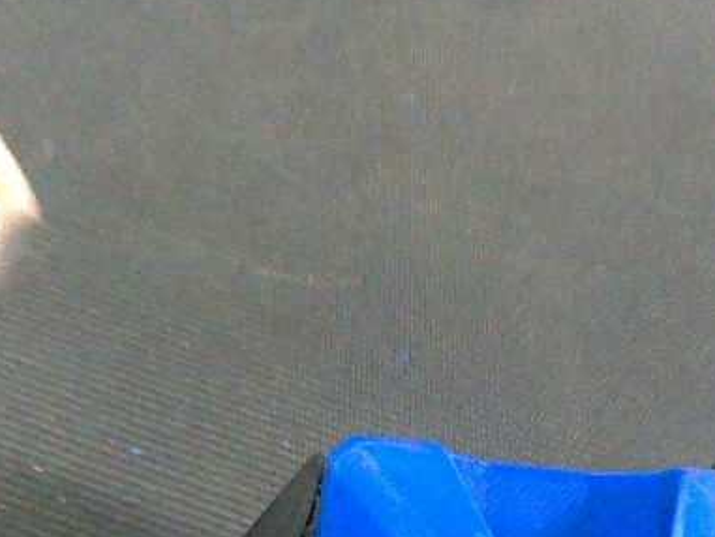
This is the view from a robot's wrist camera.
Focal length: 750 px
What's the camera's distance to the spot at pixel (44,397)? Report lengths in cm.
roughly 22.1 centimeters
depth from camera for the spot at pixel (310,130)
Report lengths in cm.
roughly 26.7 centimeters
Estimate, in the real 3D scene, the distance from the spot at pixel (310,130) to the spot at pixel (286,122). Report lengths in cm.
roughly 0.9 centimeters
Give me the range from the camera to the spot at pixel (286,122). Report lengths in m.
roughly 0.269 meters
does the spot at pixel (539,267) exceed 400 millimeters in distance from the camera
no
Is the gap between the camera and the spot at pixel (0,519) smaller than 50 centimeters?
yes
